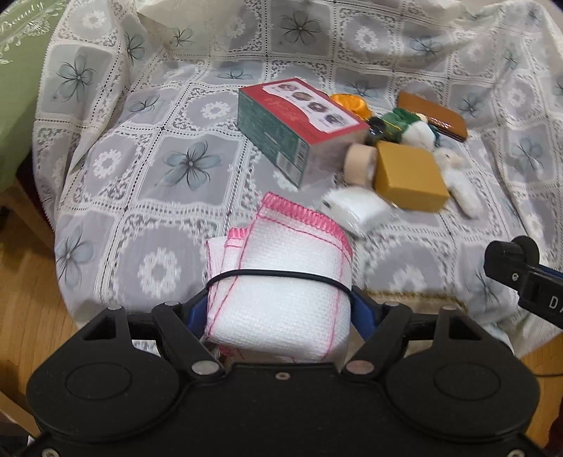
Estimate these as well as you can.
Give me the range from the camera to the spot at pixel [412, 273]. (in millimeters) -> 248 millimeters
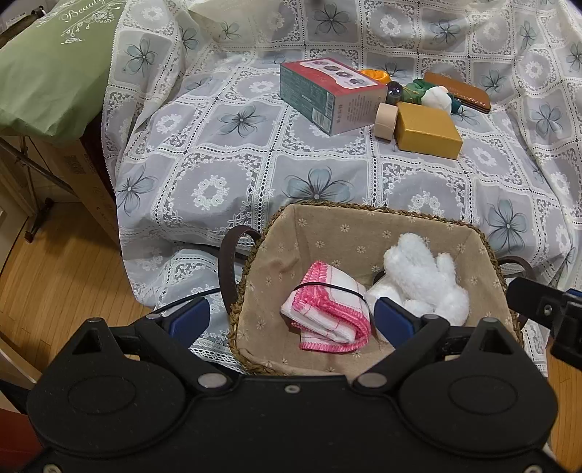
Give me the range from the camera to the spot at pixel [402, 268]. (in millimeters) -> 237 millimeters
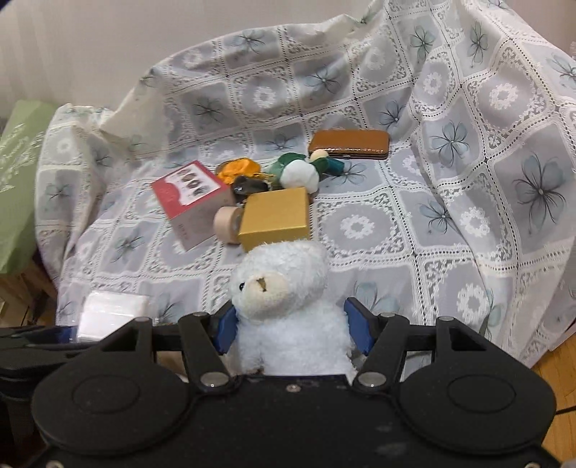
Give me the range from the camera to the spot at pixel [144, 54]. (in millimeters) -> 441 millimeters
